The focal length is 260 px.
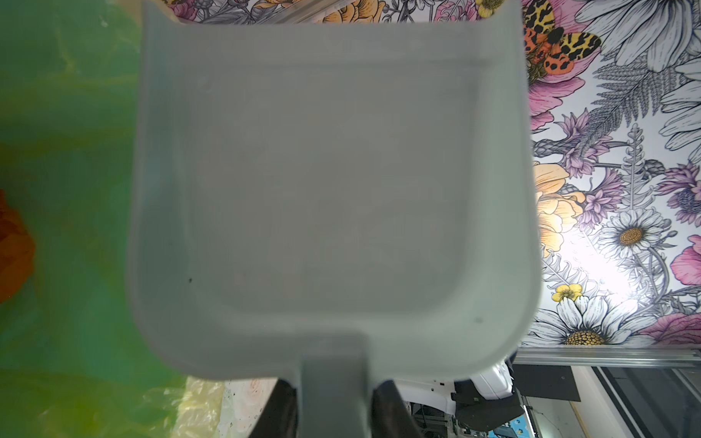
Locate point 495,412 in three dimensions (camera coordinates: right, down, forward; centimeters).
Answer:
(25.6, 32.2, 48.4)

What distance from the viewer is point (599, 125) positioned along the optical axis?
0.597m

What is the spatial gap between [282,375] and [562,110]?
2.494 ft

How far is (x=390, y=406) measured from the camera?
7.3cm

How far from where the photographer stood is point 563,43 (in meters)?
0.551

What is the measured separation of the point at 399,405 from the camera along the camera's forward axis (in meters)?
0.073

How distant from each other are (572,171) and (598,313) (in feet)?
1.348

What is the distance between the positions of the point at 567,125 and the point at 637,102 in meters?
0.119

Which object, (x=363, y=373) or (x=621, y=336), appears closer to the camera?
(x=363, y=373)

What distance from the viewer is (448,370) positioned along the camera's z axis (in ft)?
0.317

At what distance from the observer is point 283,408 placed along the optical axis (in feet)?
0.236

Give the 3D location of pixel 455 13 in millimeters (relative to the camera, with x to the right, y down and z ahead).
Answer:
(237, -438, 595)

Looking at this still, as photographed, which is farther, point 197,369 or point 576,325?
point 576,325

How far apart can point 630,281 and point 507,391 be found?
0.518 meters

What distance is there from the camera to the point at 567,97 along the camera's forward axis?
586mm

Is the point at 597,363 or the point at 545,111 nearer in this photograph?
the point at 545,111

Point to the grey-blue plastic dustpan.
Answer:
(331,199)

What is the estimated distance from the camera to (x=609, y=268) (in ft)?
2.350
